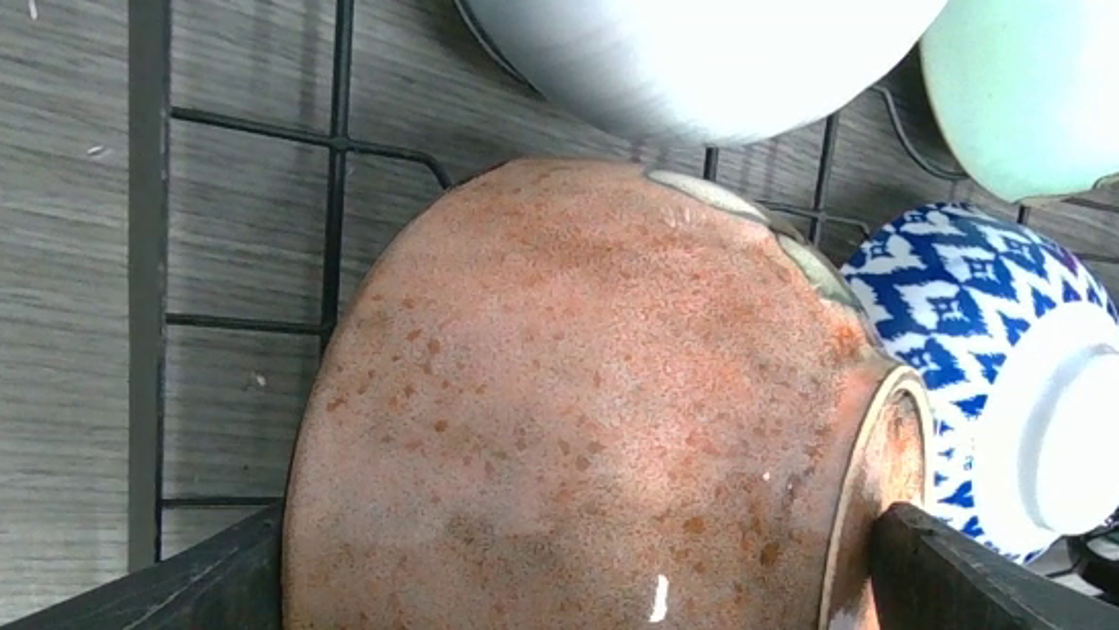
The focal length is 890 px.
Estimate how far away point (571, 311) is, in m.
0.11
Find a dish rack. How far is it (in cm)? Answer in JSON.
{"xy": [148, 234], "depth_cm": 17.2}
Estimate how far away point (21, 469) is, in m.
0.17
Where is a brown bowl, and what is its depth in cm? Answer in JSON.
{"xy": [567, 500], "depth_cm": 10.7}
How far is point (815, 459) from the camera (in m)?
0.12
